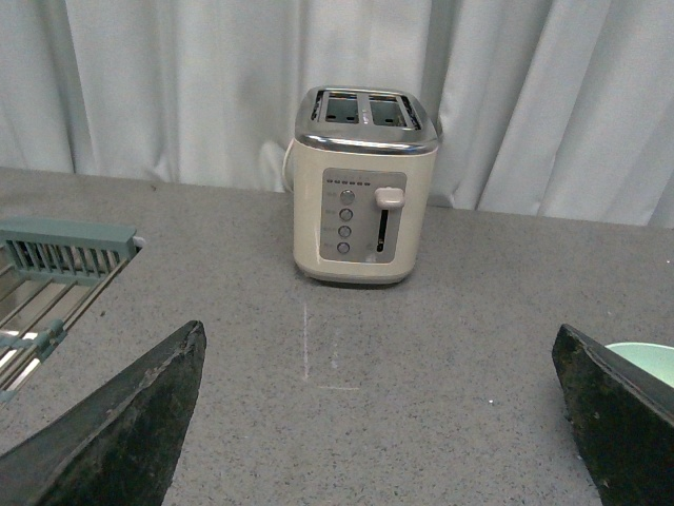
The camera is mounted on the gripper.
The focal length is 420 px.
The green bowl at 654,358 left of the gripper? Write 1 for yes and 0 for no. 0
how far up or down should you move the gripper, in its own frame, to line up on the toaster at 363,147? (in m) 0.044 down
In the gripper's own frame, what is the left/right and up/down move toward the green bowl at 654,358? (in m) 0.272 to the right, 0.195 down
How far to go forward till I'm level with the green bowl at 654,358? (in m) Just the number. 0.196
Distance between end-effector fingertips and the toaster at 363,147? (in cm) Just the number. 33.4
